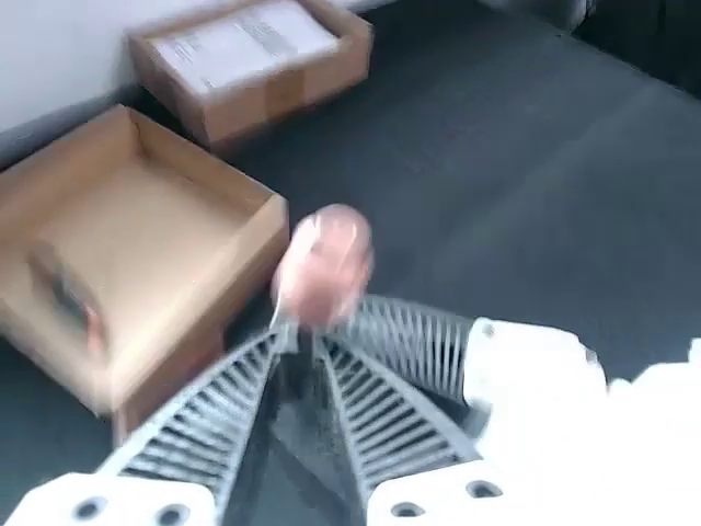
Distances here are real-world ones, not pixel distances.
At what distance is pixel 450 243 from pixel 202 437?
0.34 metres

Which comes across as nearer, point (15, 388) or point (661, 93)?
point (15, 388)

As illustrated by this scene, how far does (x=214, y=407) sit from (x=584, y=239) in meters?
0.41

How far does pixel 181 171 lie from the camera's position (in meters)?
0.38

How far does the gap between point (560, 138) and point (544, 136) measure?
0.64 inches

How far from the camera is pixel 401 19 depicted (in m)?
0.62

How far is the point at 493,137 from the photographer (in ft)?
1.63

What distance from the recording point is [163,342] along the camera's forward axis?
287mm

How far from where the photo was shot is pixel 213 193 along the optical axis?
14.65 inches

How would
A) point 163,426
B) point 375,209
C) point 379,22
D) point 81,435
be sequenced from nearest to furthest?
point 163,426
point 81,435
point 375,209
point 379,22

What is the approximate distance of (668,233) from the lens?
44.8cm

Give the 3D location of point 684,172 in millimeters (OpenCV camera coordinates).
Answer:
(351, -83, 510)

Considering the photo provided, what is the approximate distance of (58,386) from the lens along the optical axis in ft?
0.91

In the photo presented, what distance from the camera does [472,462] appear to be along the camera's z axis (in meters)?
0.08

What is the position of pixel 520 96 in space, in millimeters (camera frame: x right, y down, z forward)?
(198, -172, 549)

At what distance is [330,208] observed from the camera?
39.8 centimetres

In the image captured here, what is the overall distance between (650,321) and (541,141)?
208 millimetres

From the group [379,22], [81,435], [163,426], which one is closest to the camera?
[163,426]

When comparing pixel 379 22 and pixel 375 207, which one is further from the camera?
pixel 379 22

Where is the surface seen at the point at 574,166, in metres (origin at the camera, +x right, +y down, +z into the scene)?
(0.228, -0.085, 0.488)

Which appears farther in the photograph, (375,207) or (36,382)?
(375,207)

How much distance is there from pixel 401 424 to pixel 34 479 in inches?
9.37

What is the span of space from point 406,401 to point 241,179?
0.944 feet
